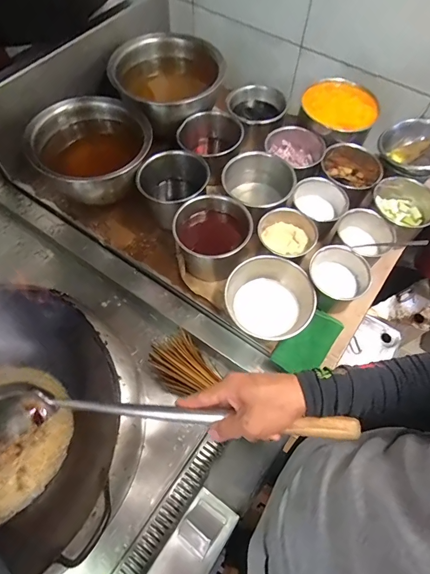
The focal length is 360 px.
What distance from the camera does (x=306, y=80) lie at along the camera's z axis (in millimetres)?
1110

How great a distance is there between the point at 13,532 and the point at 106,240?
0.574m

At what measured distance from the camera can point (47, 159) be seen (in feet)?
2.856

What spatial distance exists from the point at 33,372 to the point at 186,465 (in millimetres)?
339

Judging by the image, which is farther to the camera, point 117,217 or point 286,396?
point 117,217

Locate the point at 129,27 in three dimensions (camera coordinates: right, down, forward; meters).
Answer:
(-0.235, -0.713, 1.006)

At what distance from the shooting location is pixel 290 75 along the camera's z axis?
1.141 meters

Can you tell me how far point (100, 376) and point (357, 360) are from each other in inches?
33.12

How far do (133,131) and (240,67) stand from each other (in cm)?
63.1

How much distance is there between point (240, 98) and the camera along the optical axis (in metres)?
0.925

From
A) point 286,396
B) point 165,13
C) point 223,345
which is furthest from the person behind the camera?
point 165,13

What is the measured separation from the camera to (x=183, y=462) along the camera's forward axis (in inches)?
27.20

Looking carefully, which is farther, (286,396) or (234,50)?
(234,50)

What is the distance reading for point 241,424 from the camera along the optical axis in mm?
399

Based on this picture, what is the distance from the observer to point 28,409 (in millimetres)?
573

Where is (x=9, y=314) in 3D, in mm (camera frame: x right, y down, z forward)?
(-373, 51, 646)

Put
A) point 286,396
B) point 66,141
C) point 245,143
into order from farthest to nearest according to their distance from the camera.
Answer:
point 245,143 → point 66,141 → point 286,396

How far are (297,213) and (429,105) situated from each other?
1.823 feet

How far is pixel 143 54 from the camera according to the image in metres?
0.910

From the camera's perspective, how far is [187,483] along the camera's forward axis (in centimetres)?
67.0

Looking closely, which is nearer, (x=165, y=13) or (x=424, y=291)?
(x=165, y=13)

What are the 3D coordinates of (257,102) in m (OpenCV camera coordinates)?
(0.109, -0.481, 0.950)
